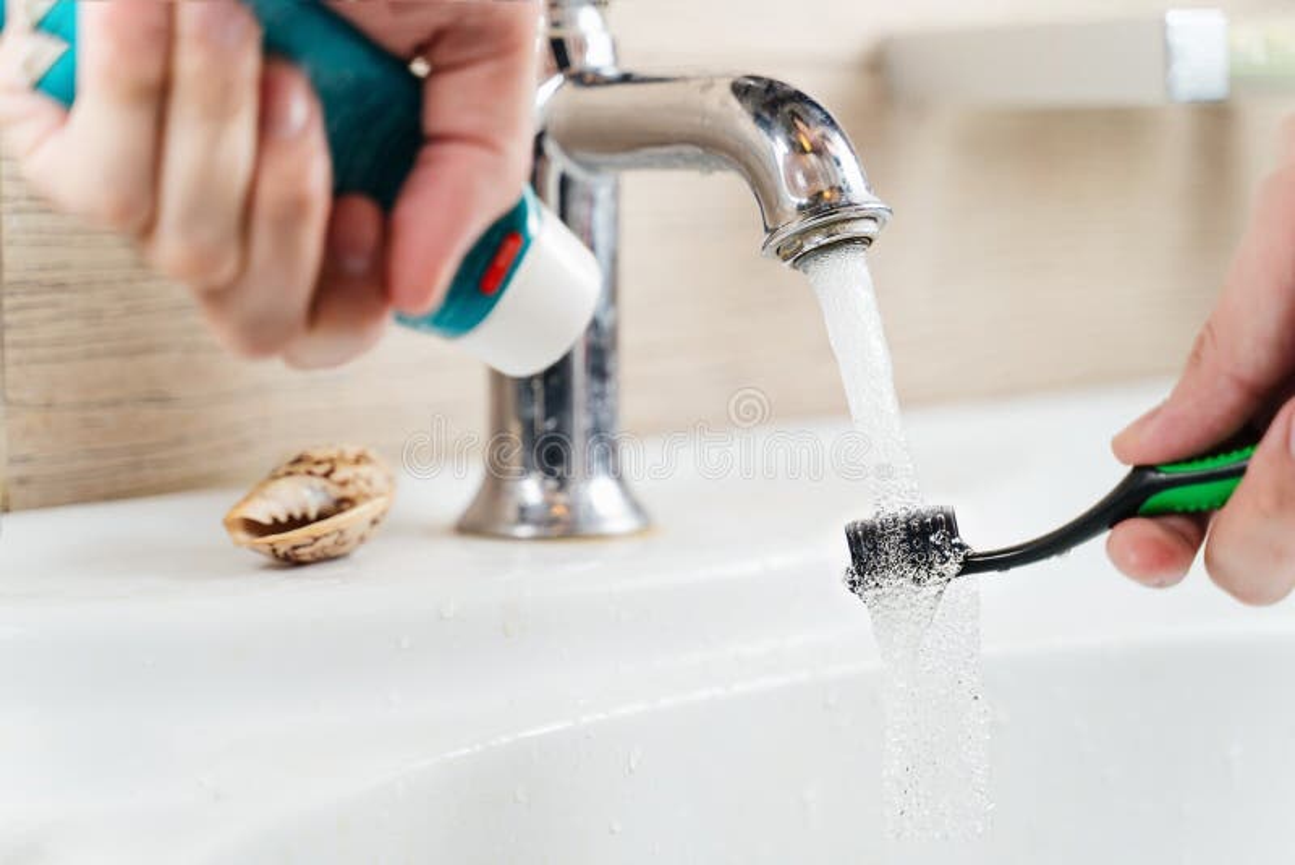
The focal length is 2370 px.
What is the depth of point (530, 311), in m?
0.534
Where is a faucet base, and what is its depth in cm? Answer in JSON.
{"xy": [554, 509], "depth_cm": 65.3}
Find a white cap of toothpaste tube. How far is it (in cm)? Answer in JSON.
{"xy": [520, 294], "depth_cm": 52.8}
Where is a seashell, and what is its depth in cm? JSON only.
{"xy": [314, 506], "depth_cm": 60.3}
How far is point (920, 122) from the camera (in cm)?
82.8
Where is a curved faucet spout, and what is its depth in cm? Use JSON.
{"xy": [722, 138], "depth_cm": 56.9}
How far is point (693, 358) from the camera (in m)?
0.783
